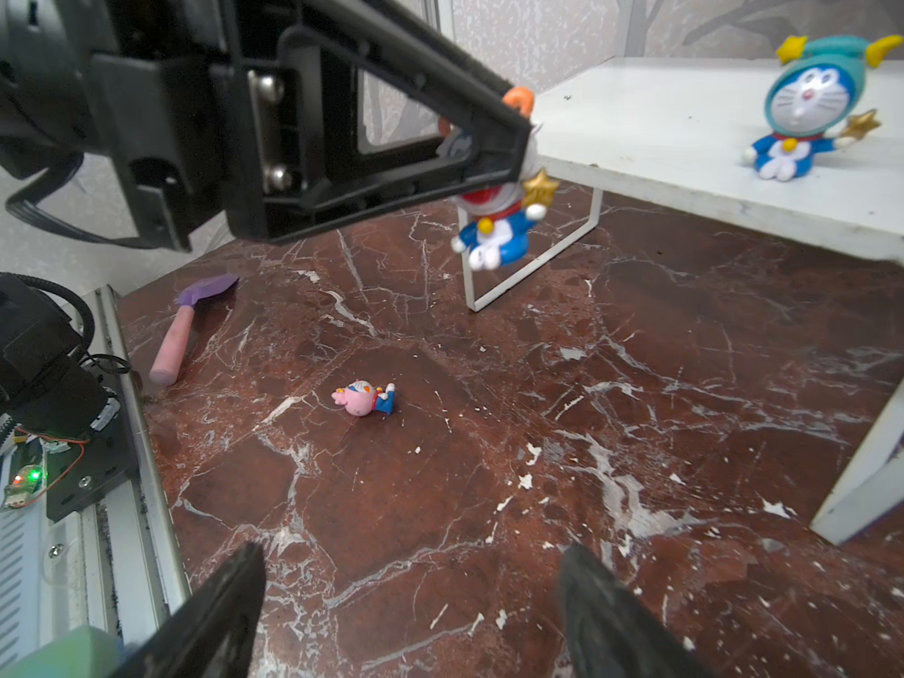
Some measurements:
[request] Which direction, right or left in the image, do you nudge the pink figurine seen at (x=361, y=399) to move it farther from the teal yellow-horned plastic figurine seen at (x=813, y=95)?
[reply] left
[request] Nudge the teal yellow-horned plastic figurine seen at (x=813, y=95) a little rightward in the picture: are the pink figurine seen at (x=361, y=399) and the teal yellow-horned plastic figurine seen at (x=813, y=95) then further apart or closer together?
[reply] further apart
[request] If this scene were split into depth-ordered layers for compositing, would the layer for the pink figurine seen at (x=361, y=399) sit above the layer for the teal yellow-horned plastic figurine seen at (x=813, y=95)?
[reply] no
